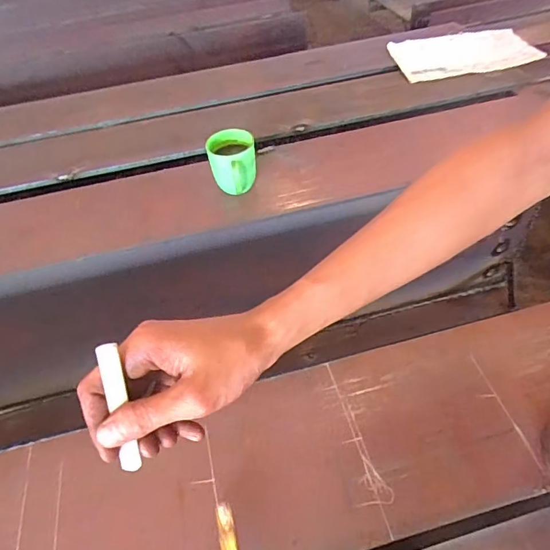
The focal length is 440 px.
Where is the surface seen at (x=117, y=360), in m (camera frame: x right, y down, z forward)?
(-0.095, 0.051, 0.266)

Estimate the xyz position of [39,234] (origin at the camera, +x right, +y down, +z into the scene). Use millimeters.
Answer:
(-366, -63, 686)

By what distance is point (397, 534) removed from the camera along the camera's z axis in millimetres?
387

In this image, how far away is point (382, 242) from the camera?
32.0cm

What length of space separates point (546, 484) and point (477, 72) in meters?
0.845

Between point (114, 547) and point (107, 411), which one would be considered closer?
point (107, 411)

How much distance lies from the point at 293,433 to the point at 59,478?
0.762ft

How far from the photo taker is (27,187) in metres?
0.750

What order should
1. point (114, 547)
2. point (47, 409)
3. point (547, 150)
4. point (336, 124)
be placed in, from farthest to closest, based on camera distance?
point (47, 409), point (336, 124), point (114, 547), point (547, 150)

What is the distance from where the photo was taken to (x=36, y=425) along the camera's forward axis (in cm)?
104.7

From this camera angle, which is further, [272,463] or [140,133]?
[140,133]

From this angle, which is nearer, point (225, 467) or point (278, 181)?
point (225, 467)

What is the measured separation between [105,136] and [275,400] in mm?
644

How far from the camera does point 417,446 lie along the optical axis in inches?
17.19

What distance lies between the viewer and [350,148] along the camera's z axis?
789mm

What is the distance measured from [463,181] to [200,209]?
43.3cm

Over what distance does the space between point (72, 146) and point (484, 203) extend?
0.791 m

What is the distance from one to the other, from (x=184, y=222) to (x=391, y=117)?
451 millimetres

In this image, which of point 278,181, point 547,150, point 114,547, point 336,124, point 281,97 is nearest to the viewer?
point 547,150

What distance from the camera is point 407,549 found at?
0.379 meters

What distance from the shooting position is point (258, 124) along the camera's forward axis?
903 mm

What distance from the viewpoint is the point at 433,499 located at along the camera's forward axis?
404 millimetres

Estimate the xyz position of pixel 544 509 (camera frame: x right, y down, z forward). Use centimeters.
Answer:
(24.0, 20.8, 39.1)
